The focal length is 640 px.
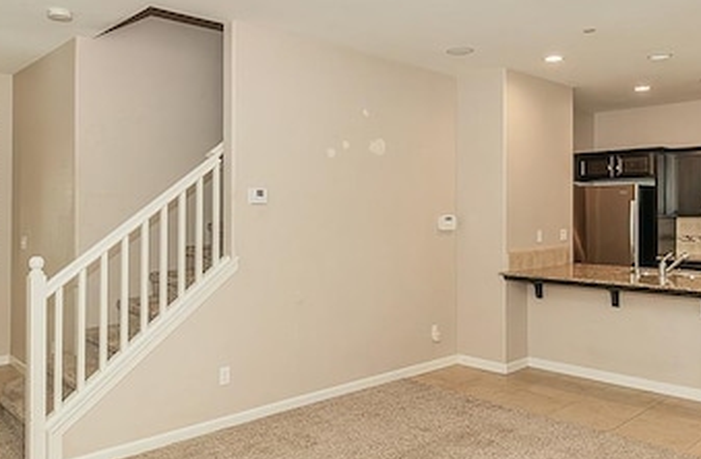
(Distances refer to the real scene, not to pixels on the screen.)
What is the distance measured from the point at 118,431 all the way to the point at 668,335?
406 cm

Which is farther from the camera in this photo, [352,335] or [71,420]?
[352,335]

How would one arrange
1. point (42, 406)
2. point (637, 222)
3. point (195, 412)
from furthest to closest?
point (637, 222) > point (195, 412) > point (42, 406)

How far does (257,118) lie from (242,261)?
3.28 feet

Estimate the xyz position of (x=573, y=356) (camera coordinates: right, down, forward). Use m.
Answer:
(1.98, 1.13, 5.59)

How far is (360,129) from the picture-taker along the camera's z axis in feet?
16.9

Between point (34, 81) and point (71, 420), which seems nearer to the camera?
point (71, 420)

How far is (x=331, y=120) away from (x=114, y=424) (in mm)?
2619

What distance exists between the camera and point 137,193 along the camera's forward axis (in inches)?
204

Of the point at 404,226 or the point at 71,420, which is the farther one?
the point at 404,226

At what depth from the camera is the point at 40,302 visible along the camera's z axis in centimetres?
349

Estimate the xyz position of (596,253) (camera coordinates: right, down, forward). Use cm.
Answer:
(276, 26, 704)

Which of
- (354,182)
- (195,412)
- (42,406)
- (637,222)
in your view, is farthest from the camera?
(637,222)

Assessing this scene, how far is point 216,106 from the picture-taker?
5671 millimetres

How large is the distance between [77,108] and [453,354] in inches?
153

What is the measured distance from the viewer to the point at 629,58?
5279 mm

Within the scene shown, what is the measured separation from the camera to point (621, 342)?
17.2 feet

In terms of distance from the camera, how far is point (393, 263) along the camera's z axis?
5.46 m

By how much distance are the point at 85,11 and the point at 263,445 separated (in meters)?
3.00

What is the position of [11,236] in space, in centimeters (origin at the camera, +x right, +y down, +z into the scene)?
(-315, 7, 599)

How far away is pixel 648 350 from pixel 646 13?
8.63 ft

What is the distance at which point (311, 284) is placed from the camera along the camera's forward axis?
482 centimetres

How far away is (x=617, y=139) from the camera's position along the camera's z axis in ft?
26.5
